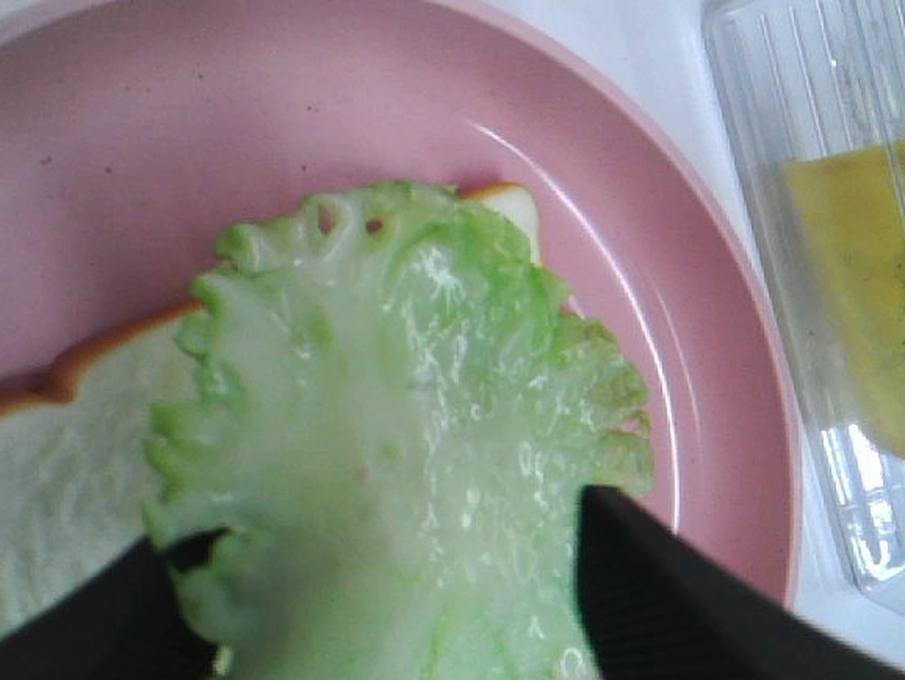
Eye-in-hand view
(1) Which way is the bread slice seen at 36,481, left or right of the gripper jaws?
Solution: For the bread slice seen at 36,481, it's left.
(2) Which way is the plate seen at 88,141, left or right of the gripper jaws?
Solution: For the plate seen at 88,141, it's left.
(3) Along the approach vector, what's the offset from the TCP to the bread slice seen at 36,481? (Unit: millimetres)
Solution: Around 8 millimetres to go.
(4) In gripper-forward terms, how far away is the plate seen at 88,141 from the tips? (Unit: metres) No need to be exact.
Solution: 0.04 metres along the approach axis.
